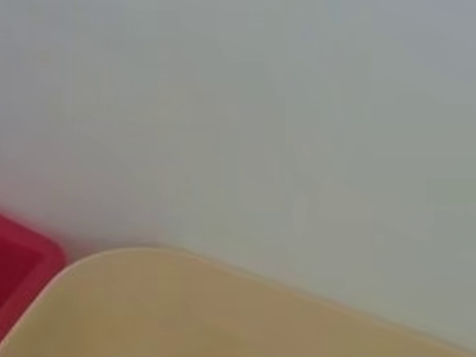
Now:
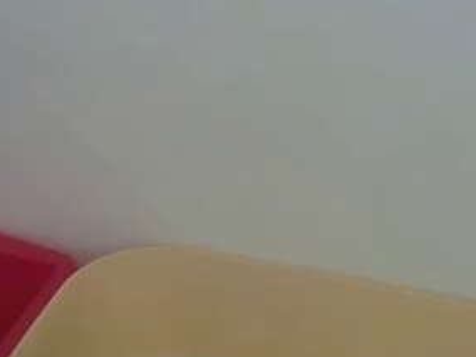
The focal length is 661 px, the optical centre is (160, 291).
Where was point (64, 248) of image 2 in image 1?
[52, 234]
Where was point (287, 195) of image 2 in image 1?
[323, 214]
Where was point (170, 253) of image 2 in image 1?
[176, 258]
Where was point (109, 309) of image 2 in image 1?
[97, 311]
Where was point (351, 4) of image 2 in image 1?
[454, 9]
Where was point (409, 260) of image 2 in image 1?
[443, 306]
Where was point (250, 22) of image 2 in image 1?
[329, 9]
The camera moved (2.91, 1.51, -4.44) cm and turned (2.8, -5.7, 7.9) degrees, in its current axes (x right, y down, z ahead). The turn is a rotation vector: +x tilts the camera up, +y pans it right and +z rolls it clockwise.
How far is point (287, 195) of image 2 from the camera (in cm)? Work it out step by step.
Same point in image 1: (323, 214)
Lens distortion: small
Without the rotation = (323, 214) rotated by (-2.8, 5.7, -7.9) degrees = (383, 218)
Shift in x = 383 - 287 = 96 px
Pixels from centre = 383 - 160 = 223 px
Depth = (focal length · move right - pixels from centre · move ahead) / shift = (661 · 2.91 - 223 · (-4.44)) / 96 = (1923.51 - (-990.12)) / 96 = 2913.63 / 96 = 30.4 cm
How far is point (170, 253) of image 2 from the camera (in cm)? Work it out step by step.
Same point in image 1: (176, 258)
Lens distortion: small
Without the rotation = (176, 258) rotated by (-2.8, 5.7, -7.9) degrees = (239, 284)
Shift in x = 239 - 170 = 69 px
Pixels from centre = 239 - 160 = 79 px
Depth = (focal length · move right - pixels from centre · move ahead) / shift = (661 · 2.91 - 79 · (-4.44)) / 69 = (1923.51 - (-350.76)) / 69 = 2274.27 / 69 = 33.0 cm
